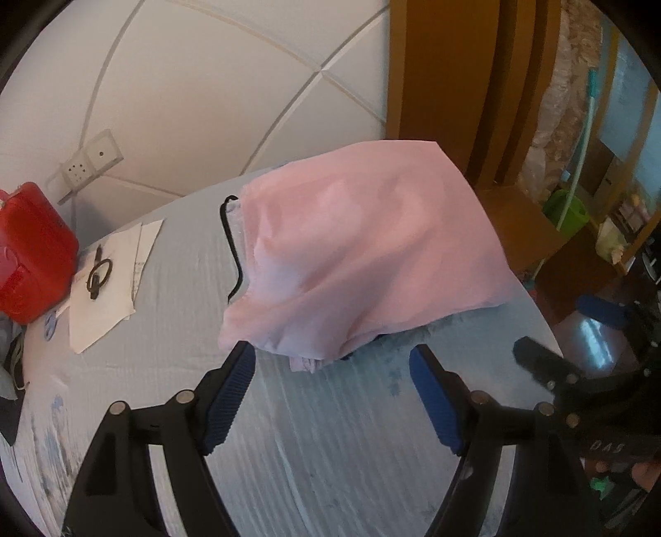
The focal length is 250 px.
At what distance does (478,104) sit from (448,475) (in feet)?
2.391

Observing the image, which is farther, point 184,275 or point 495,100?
point 495,100

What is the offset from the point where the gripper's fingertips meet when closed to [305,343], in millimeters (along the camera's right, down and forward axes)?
(-19, 10, 44)

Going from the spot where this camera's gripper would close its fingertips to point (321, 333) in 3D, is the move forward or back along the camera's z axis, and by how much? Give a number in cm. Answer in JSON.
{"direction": "forward", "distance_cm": 4.5}

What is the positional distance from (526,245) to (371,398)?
764 millimetres

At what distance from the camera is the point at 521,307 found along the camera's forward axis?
0.833 feet

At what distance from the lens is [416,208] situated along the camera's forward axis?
189 mm

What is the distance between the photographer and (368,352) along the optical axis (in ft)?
0.792

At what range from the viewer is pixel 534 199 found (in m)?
0.763

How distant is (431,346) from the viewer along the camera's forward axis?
240 millimetres

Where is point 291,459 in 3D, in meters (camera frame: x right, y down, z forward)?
(-0.038, 0.164, 0.189)

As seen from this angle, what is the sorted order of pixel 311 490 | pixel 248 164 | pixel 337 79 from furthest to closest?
pixel 248 164, pixel 337 79, pixel 311 490

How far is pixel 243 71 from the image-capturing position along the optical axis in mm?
354

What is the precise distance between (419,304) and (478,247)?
0.089m

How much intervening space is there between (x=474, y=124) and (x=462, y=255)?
0.557 meters

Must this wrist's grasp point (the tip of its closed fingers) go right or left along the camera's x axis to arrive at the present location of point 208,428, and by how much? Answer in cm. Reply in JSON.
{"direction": "left", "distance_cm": 3.7}

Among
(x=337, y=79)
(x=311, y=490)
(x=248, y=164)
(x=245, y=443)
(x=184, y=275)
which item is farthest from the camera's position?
(x=248, y=164)

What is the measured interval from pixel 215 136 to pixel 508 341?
637 millimetres

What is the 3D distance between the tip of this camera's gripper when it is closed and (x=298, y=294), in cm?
5.2

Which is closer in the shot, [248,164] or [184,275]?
[184,275]

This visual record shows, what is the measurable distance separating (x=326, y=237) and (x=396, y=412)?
0.169 meters

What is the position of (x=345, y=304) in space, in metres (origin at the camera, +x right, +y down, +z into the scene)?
(0.009, 0.017, 0.176)

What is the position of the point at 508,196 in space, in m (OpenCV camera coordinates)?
(0.677, -0.323, 0.762)

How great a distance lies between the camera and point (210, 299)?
11.08 inches

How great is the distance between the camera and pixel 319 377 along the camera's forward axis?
231mm

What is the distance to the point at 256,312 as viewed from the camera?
17.3cm

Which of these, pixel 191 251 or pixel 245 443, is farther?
pixel 191 251
